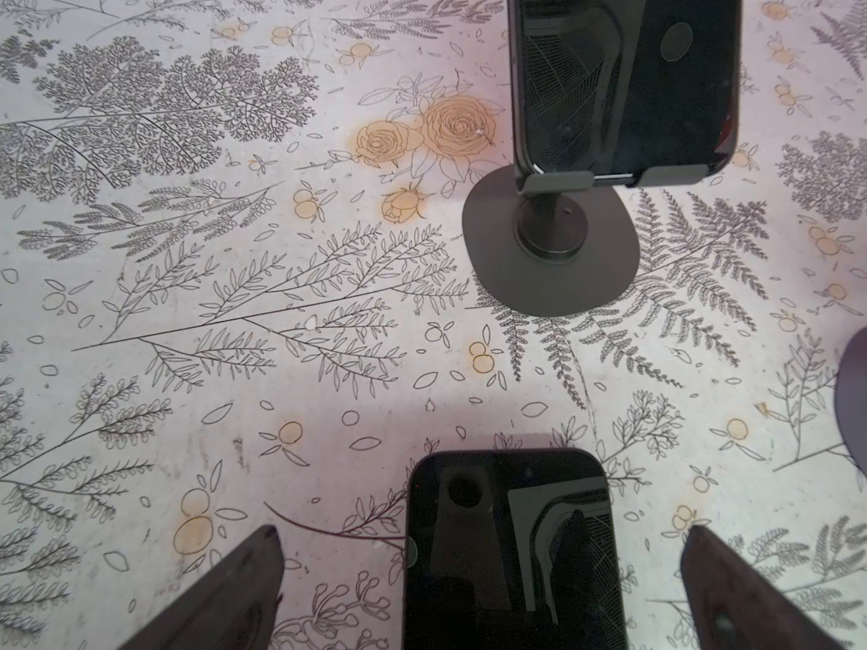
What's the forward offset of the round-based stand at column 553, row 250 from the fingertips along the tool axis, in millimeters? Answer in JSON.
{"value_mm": 111}
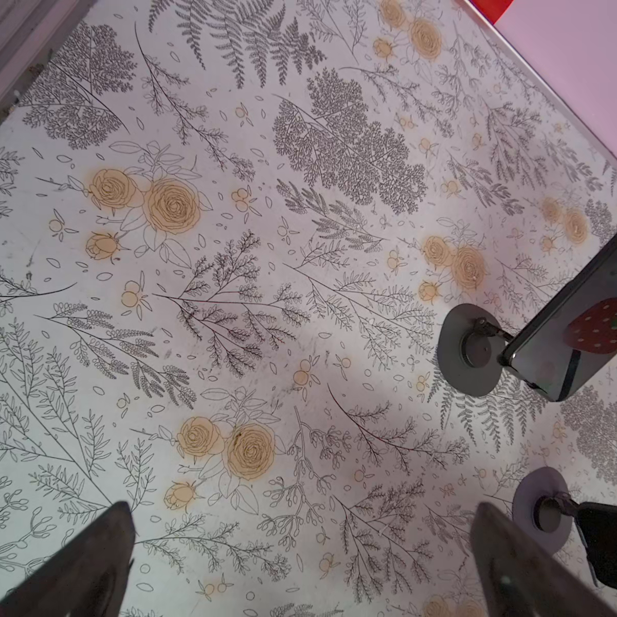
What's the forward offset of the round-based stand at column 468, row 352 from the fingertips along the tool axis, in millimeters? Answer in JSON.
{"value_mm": 214}
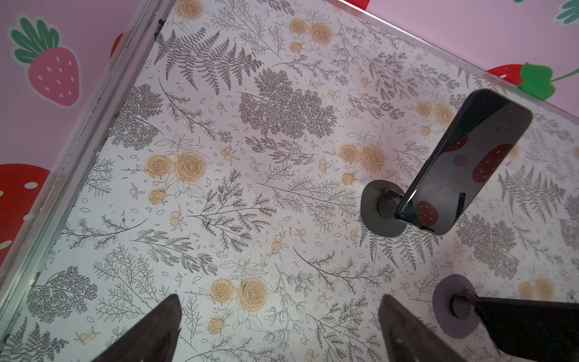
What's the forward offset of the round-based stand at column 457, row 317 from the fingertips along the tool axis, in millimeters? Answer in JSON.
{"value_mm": 123}
